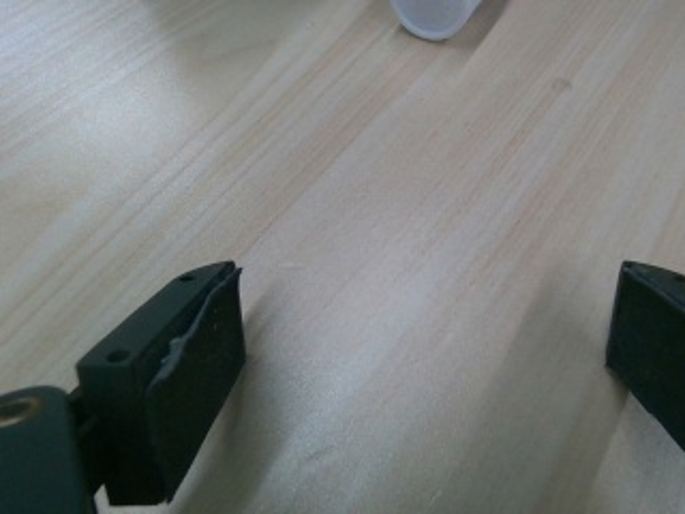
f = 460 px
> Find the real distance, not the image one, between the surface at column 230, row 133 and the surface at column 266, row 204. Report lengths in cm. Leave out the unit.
2.8
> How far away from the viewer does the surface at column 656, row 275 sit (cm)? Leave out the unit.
7.7
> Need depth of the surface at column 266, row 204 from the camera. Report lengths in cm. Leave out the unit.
12.4
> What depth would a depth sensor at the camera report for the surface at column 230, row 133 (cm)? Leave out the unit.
13.6
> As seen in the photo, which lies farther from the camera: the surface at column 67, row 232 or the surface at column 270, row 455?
surface at column 67, row 232
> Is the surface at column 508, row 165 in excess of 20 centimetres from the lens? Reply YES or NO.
NO.
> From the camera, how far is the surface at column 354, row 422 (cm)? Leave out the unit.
9.6
